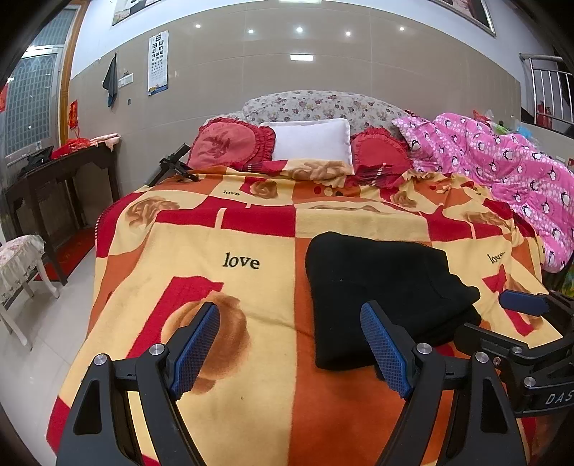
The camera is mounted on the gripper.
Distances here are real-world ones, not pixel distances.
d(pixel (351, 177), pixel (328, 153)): 4.6 in.
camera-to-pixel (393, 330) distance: 3.3 in.
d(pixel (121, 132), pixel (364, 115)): 59.8 in.
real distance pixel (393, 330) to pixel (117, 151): 69.9 in.
